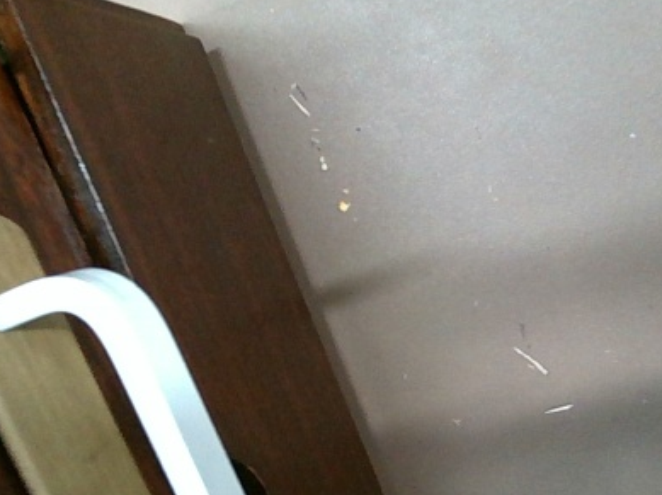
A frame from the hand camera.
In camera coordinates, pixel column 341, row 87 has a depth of 11 inches.
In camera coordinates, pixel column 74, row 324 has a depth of 6 inches.
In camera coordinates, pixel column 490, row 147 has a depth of 10 inches.
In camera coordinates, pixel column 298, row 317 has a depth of 11 inches.
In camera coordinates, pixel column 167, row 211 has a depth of 8 inches.
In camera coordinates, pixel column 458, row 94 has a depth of 10 inches.
